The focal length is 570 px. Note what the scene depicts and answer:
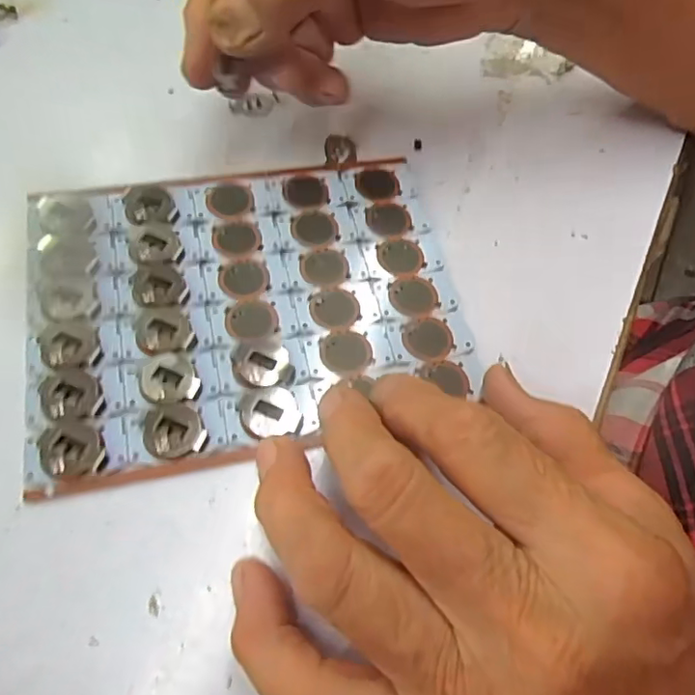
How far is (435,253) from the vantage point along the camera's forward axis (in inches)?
8.77

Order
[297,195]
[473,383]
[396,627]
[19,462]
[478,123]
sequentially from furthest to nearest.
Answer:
[478,123] → [297,195] → [473,383] → [19,462] → [396,627]

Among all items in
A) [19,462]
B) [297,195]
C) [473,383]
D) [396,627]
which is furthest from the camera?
[297,195]

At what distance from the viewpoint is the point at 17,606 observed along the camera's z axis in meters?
0.154

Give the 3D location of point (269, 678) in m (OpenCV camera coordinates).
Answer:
(-0.018, 0.078, 0.134)

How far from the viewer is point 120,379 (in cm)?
18.7

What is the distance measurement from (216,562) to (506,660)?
0.276 feet

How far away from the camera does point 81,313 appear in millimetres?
192

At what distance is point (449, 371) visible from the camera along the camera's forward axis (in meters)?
0.199

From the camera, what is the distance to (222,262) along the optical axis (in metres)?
0.212

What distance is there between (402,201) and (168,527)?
0.494ft

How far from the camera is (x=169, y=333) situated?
0.191 m

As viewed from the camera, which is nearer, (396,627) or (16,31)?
(396,627)

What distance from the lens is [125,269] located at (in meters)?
0.206

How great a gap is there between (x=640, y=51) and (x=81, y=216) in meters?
0.232

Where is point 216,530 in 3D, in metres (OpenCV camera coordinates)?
(-0.039, 0.054, 0.168)

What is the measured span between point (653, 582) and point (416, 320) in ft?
0.375

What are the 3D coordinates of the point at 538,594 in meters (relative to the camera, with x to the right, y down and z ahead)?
(0.040, 0.052, 0.120)

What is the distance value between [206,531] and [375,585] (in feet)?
0.203

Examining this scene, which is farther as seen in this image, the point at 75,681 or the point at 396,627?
the point at 75,681

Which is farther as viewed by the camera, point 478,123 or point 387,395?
point 478,123

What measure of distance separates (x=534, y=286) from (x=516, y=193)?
5.2cm

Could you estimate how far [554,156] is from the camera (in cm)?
26.3
